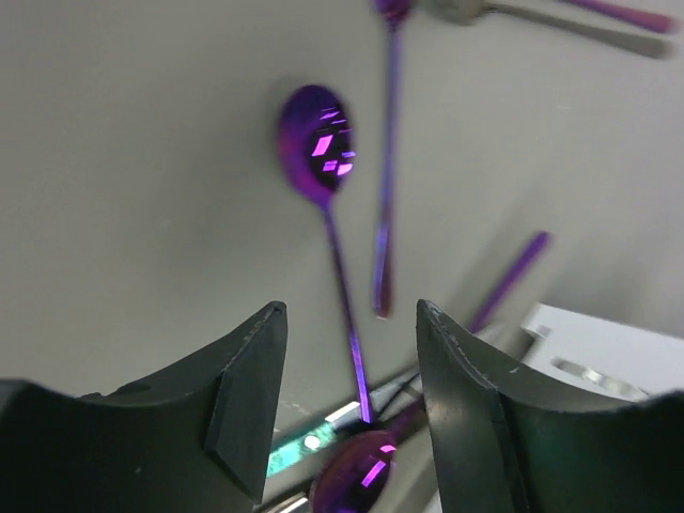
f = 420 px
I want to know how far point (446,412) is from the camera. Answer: Approximately 10.0cm
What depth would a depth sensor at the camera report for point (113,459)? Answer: Approximately 4.9cm
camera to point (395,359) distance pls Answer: Approximately 23.5cm
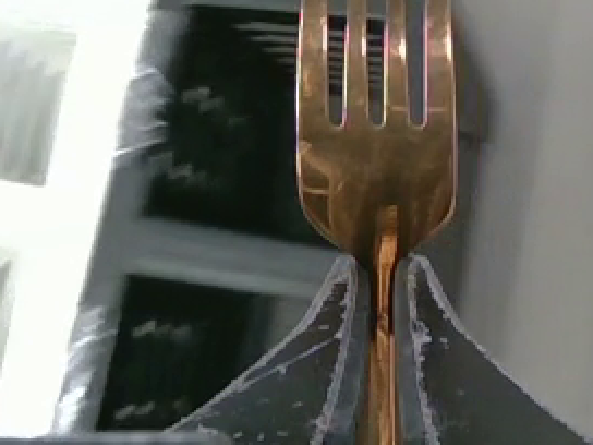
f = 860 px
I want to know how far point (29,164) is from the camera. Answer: Approximately 40.3cm
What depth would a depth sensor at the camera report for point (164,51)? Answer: Approximately 29.5cm
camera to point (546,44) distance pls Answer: Approximately 37.8cm
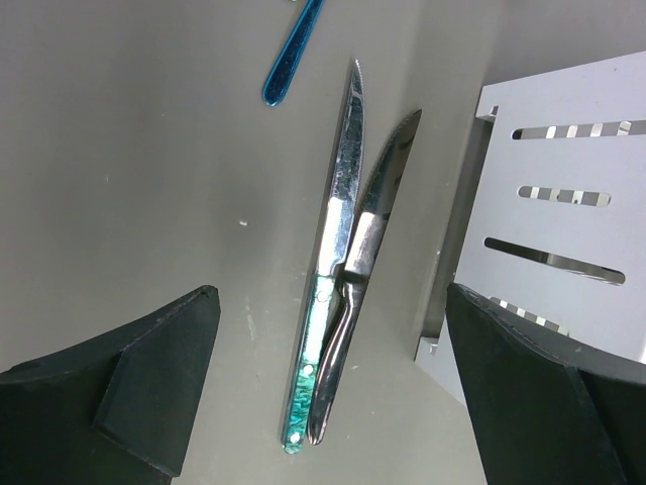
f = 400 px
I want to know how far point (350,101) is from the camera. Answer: Approximately 21.7cm
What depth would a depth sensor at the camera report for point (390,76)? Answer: Approximately 22.4cm
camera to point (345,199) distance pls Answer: Approximately 22.7cm
